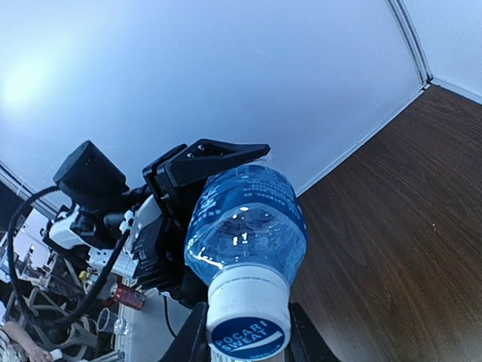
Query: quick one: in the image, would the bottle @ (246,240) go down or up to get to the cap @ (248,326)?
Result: down
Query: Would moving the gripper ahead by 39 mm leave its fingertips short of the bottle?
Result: no
